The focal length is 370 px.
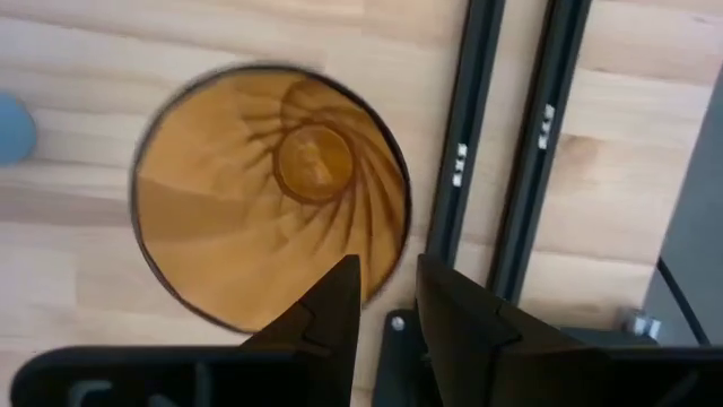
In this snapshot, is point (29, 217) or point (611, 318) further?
point (611, 318)

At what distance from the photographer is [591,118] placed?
27.6cm

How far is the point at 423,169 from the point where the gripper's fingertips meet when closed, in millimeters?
181

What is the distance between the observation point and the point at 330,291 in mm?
80

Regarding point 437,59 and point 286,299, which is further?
point 286,299

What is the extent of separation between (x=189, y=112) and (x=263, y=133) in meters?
0.056

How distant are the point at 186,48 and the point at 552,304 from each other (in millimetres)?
346

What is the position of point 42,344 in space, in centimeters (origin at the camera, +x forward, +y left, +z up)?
(30.0, 25.9, -11.4)

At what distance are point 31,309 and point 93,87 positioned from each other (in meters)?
0.186

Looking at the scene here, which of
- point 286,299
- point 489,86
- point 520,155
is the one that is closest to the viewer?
point 489,86

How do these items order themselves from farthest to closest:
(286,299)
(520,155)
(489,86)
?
(286,299) > (520,155) > (489,86)

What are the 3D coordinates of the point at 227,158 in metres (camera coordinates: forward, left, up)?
(0.275, 0.097, 0.035)

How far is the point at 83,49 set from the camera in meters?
0.257

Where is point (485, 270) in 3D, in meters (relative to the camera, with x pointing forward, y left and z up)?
(0.295, -0.102, -0.052)

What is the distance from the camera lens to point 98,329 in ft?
0.979

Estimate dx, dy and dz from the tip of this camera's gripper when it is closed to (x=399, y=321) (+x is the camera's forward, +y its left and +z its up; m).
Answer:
(0.166, -0.020, -0.068)

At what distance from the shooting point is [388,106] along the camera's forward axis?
10.64 inches

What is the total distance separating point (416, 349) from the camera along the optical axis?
0.278m

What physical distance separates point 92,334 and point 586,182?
41.5 centimetres

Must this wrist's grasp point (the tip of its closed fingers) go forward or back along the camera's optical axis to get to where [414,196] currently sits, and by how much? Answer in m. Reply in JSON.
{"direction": "forward", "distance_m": 0.175}

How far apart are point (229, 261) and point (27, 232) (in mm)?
156

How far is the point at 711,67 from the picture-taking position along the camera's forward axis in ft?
0.890

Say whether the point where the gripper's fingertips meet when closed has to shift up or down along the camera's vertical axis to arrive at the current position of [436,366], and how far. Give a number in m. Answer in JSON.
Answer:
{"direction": "down", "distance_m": 0.021}

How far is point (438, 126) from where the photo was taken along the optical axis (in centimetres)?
27.4

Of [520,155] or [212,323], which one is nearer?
[520,155]

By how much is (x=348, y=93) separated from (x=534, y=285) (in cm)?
21.4

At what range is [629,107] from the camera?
275 millimetres
